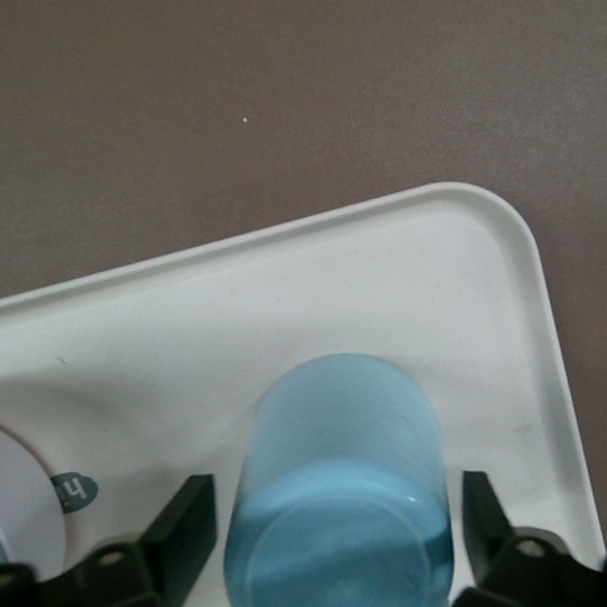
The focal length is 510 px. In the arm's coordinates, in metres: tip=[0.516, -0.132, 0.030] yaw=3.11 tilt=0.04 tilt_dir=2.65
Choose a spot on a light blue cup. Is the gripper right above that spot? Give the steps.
Light blue cup: pixel (343, 476)
Where the gripper would land: (339, 490)
Offset right in the image ≈ 0.002 m
Offset up in the image ≈ 0.026 m
Image right, in the arm's axes = (cos(yaw), sin(yaw)) = (cos(3.11), sin(3.11)) = (-1.000, 0.032)
Image up, in the arm's axes = (-sin(yaw), cos(yaw)) = (-0.032, -1.000)
Move = offset right × image right + offset up × image up = 0.002 × (-1.000, 0.032) + 0.026 × (-0.032, -1.000) = (-0.003, -0.026) m
Goal = tip + move = (0.516, -0.132) + (-0.003, -0.026) = (0.513, -0.158) m
Length of the move = √((-0.003)² + (-0.026)²) = 0.026 m
Lined up (within 0.02 m)? 0.026 ≥ 0.02, so no
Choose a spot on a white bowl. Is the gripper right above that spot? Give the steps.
White bowl: pixel (1, 491)
Where the gripper would land: (339, 490)
Offset right in the image ≈ -0.107 m
Offset up in the image ≈ 0.004 m
Image right, in the arm's axes = (cos(yaw), sin(yaw)) = (cos(3.11), sin(3.11)) = (-1.000, 0.032)
Image up, in the arm's axes = (-sin(yaw), cos(yaw)) = (-0.032, -1.000)
Move = offset right × image right + offset up × image up = -0.107 × (-1.000, 0.032) + 0.004 × (-0.032, -1.000) = (0.107, -0.007) m
Goal = tip + move = (0.516, -0.132) + (0.107, -0.007) = (0.623, -0.139) m
Length of the move = √(0.107² + (-0.007)²) = 0.107 m
Lined up (within 0.02 m)? 0.107 ≥ 0.02, so no
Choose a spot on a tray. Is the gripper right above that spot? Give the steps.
Tray: pixel (472, 268)
Where the gripper would land: (339, 490)
Offset right in the image ≈ 0.052 m
Offset up in the image ≈ 0.070 m
Image right, in the arm's axes = (cos(yaw), sin(yaw)) = (cos(3.11), sin(3.11)) = (-1.000, 0.032)
Image up, in the arm's axes = (-sin(yaw), cos(yaw)) = (-0.032, -1.000)
Move = offset right × image right + offset up × image up = 0.052 × (-1.000, 0.032) + 0.070 × (-0.032, -1.000) = (-0.054, -0.068) m
Goal = tip + move = (0.516, -0.132) + (-0.054, -0.068) = (0.462, -0.200) m
Length of the move = √((-0.054)² + (-0.068)²) = 0.087 m
Lined up (within 0.02 m)? 0.087 ≥ 0.02, so no
